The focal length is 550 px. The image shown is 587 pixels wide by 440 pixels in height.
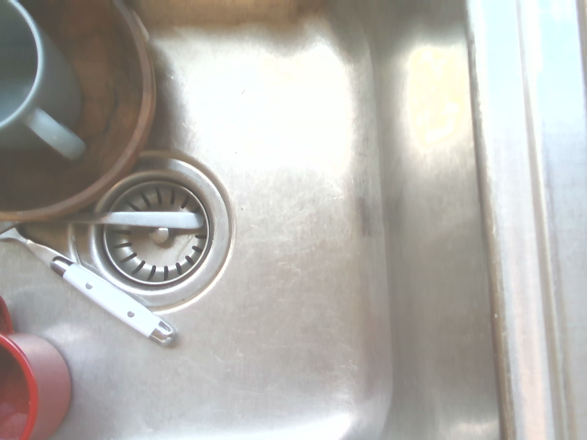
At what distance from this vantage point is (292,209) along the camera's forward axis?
0.406m

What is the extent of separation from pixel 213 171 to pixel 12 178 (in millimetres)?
139

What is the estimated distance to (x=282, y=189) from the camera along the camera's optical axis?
406mm

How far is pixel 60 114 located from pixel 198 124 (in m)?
0.092

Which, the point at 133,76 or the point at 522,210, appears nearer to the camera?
the point at 522,210

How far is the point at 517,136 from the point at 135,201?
279mm

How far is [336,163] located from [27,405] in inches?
10.41

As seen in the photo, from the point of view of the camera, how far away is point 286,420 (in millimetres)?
385

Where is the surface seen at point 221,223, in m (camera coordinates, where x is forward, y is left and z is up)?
(0.400, 0.053, -0.006)

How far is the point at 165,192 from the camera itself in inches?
16.02

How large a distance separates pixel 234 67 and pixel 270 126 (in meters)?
0.050

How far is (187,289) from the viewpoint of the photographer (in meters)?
0.396

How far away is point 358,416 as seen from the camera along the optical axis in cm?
38.8

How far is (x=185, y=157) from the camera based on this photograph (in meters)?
0.403

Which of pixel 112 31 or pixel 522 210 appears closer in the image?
pixel 522 210

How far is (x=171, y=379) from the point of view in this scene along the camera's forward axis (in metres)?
0.389

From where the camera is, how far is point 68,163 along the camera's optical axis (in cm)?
39.4

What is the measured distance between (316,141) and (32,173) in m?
0.202

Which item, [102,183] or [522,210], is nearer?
[522,210]

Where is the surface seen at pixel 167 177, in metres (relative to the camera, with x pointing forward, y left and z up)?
(0.404, 0.092, 0.027)

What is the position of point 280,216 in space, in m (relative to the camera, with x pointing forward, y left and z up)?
(0.405, 0.011, -0.001)
